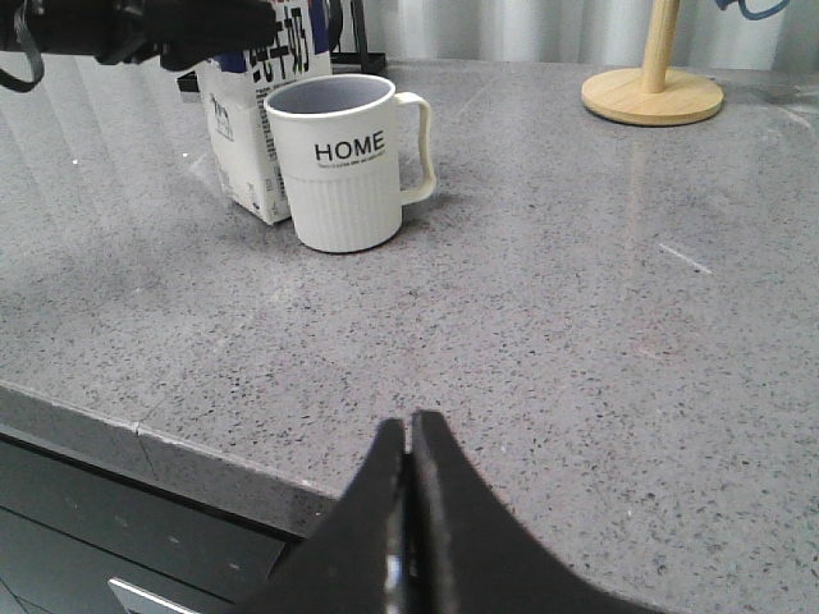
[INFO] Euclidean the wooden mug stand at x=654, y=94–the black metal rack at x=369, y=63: 33.0 cm
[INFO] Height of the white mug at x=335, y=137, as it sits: 9.9 cm
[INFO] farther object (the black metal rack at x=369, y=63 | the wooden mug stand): The black metal rack
